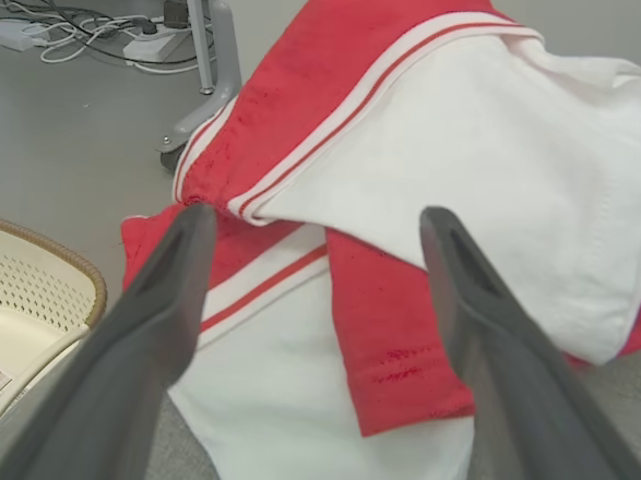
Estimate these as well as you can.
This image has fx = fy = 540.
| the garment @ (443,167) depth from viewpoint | 172mm |
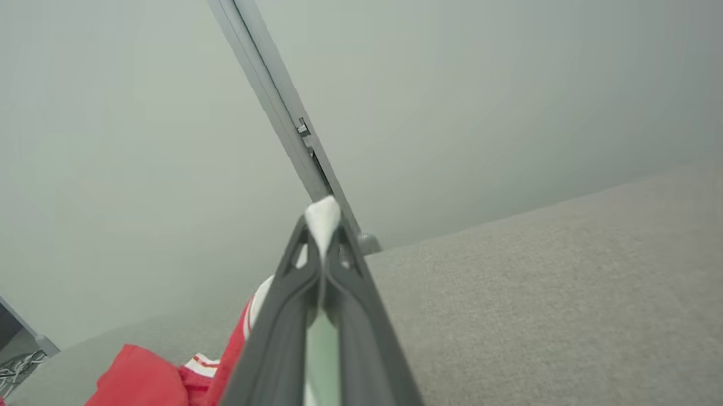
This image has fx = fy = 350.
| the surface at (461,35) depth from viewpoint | 537mm |
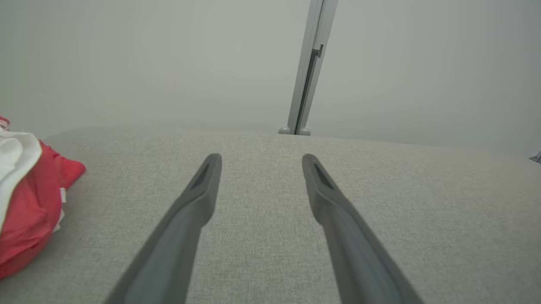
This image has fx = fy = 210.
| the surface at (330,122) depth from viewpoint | 713mm |
